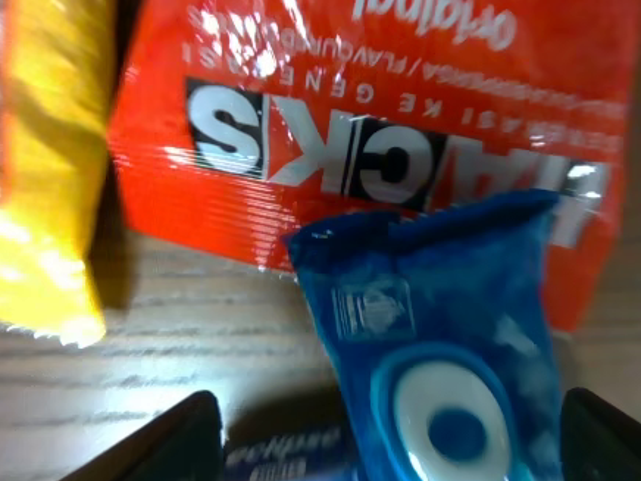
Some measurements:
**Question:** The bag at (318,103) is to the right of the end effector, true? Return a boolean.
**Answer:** False

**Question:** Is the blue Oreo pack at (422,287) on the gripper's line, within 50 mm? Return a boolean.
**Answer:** True

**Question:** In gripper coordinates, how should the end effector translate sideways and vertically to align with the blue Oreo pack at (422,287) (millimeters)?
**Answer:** The alignment correction needed for the blue Oreo pack at (422,287) in the end effector's frame is 8 mm to the right and 26 mm up.

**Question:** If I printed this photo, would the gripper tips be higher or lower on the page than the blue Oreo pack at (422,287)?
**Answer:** In the photo, the gripper tips appear lower than the blue Oreo pack at (422,287).

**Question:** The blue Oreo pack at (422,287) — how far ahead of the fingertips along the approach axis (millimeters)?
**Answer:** The blue Oreo pack at (422,287) is 11 mm ahead.

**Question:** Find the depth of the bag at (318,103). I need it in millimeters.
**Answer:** It's 90 mm away.

